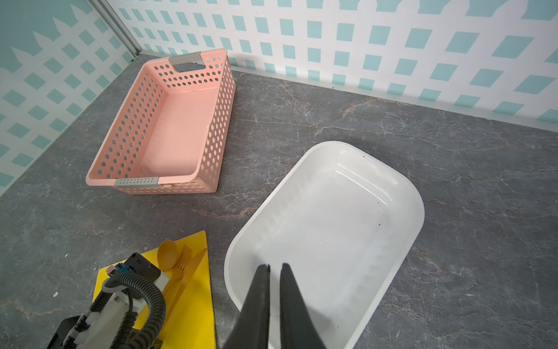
Q1. Left of the end effector or right of it, where's the pink perforated basket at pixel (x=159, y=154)? Answer in JSON.
A1. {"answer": "left"}

Q2. how far do I still have to push forward to be even with the pink perforated basket
[inches] No need to be exact. Answer in JSON.
A2. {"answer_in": 13}

